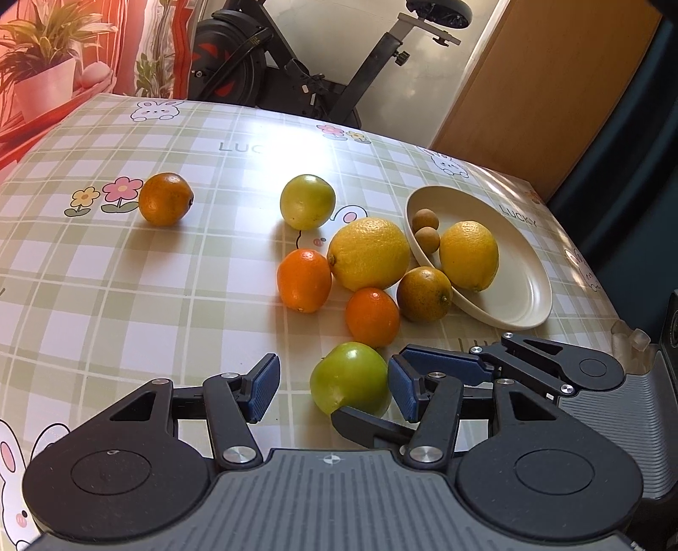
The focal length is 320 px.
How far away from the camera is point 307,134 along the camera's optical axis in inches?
15.06

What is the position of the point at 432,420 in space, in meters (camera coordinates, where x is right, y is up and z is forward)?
(0.025, -0.034, 0.073)

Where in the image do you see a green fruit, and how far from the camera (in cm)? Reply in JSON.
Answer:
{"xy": [351, 378], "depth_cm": 14.6}

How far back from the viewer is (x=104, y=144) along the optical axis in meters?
0.263

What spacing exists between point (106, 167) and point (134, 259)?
13.9 centimetres

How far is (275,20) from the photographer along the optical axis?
953 mm

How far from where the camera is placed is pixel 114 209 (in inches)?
8.53

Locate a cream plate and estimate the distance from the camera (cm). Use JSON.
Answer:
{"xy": [521, 293], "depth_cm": 30.2}

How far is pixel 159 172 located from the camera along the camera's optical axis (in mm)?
259

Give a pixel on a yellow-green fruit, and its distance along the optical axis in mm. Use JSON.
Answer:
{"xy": [307, 201], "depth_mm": 237}

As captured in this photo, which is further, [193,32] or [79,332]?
[193,32]

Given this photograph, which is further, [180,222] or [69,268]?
[180,222]

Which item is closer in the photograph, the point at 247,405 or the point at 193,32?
the point at 247,405

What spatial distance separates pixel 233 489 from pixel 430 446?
42 millimetres

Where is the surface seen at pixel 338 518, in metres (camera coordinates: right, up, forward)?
(0.001, -0.038, 0.041)

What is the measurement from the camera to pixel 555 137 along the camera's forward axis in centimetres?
50.1

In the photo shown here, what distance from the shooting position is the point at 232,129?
13.49 inches

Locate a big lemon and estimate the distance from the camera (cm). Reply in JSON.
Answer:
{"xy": [368, 253], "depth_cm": 20.8}

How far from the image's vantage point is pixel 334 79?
43.71 inches

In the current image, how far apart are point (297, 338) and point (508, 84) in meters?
0.643

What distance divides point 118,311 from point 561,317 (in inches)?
17.41

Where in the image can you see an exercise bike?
[305,72]
